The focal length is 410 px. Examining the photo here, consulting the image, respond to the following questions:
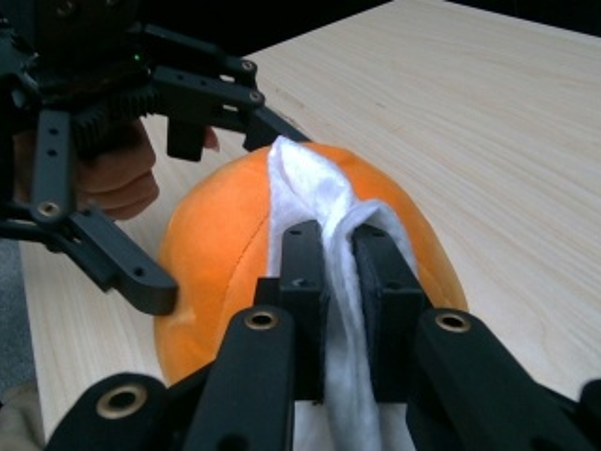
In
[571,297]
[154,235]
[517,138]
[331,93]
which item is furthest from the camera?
[331,93]

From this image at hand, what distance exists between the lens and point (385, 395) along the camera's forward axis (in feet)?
0.254

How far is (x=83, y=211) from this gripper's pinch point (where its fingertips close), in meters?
0.084

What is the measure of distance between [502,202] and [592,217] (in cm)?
5.4

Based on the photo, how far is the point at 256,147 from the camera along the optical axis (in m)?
0.196

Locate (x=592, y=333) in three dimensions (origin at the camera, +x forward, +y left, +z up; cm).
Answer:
(21.4, -15.2, -5.6)

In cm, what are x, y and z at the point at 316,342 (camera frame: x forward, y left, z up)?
(7.5, -0.3, -2.1)

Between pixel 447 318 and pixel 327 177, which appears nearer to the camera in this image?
pixel 447 318

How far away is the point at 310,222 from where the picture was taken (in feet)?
0.316

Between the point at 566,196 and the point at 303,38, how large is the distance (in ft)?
1.337

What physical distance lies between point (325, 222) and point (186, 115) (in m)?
0.119

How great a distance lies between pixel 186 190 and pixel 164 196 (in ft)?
0.065

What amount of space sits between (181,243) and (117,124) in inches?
3.76

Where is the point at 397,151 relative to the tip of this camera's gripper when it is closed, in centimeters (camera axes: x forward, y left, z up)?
(23.6, -7.5, 7.0)

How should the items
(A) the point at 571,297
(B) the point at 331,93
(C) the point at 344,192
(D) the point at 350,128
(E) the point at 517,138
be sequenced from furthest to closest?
(B) the point at 331,93 → (D) the point at 350,128 → (E) the point at 517,138 → (A) the point at 571,297 → (C) the point at 344,192

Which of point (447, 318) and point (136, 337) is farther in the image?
point (136, 337)

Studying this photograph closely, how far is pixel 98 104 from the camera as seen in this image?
168mm

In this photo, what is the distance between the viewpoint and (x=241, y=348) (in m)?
0.060

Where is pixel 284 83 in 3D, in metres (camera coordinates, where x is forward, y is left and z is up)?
(0.470, 0.018, 0.164)

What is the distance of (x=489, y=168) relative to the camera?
31.8 cm

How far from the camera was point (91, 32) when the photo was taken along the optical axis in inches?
6.38

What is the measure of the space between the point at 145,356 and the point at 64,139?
14.3 centimetres

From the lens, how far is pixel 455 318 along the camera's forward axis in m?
0.068

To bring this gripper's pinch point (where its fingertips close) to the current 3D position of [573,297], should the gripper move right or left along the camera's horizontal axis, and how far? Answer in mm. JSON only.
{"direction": "right", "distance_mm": 146}

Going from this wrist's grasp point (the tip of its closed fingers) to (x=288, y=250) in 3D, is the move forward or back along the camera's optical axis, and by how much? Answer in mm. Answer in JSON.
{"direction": "back", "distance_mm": 28}

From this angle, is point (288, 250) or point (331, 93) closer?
point (288, 250)

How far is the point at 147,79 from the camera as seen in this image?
0.182 m
